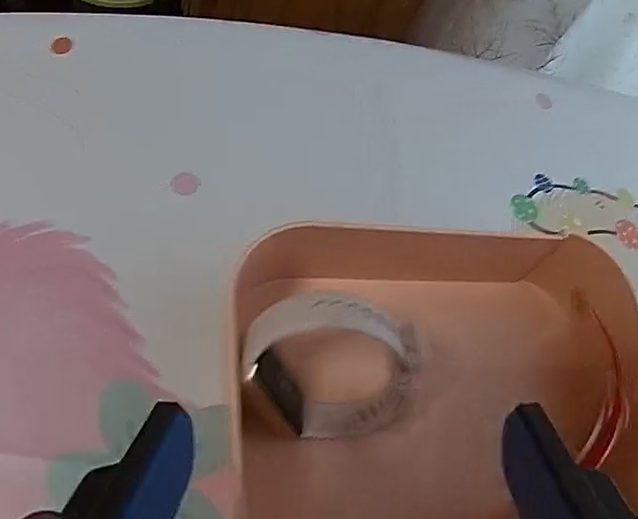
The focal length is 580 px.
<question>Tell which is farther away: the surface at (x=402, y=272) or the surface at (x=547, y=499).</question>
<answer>the surface at (x=402, y=272)</answer>
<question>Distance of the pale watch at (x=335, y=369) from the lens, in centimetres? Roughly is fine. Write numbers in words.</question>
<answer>twenty-two centimetres</answer>
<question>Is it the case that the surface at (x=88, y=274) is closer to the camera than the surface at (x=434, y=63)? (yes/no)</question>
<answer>yes</answer>
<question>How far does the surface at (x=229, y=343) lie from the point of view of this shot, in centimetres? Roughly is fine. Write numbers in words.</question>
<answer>nineteen centimetres</answer>
